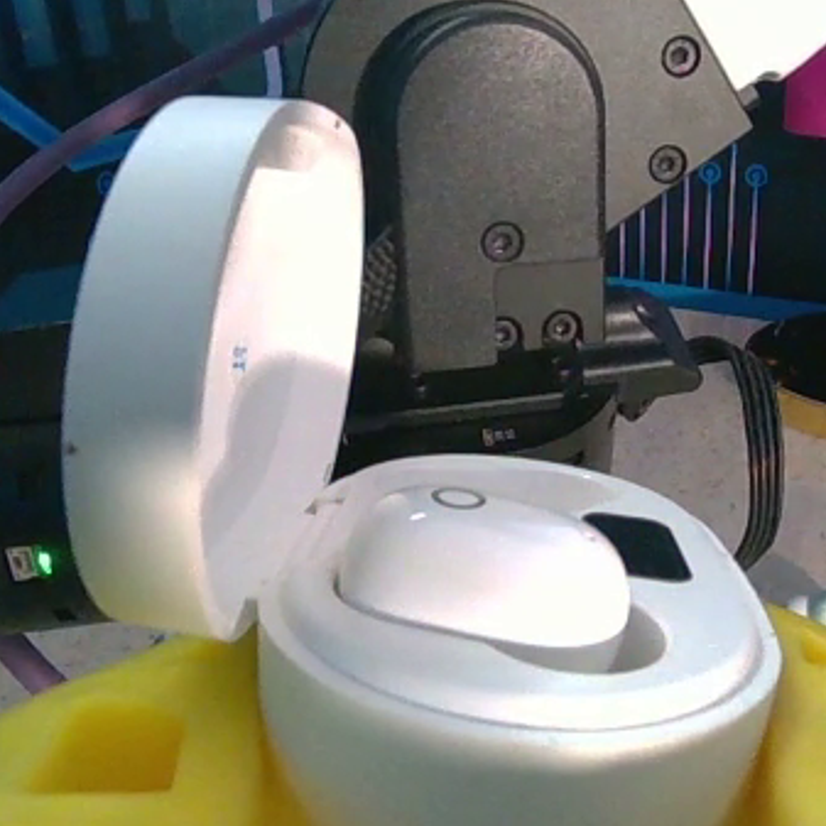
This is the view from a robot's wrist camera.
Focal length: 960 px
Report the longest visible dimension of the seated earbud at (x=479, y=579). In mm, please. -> 24mm or so.
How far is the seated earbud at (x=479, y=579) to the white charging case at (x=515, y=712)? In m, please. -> Approximately 0.011m.
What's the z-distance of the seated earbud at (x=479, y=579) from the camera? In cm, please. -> Depth: 7.5cm.
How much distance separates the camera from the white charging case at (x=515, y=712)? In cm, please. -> Roughly 6.7cm.
